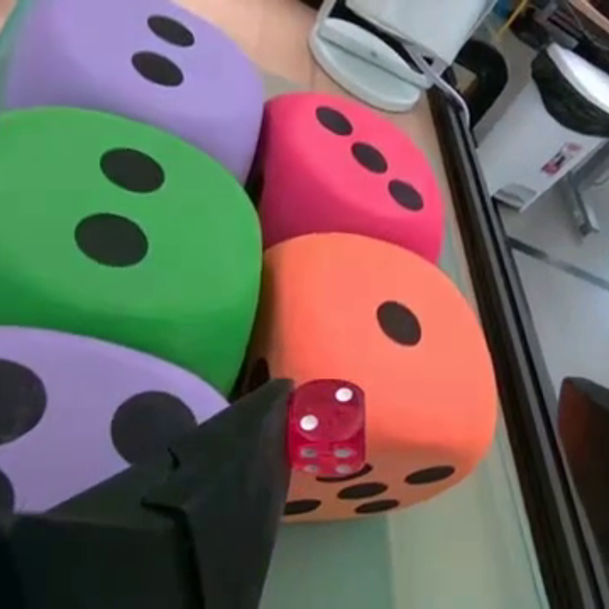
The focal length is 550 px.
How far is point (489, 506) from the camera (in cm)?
25.8
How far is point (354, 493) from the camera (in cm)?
17.8
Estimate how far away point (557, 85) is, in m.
1.881
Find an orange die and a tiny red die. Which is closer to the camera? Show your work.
Orange die: at (388, 366), depth ≈ 16.0 cm
Tiny red die: at (329, 428), depth ≈ 9.9 cm
Compare the depths: 9.9 < 16.0
Closer to the camera: tiny red die
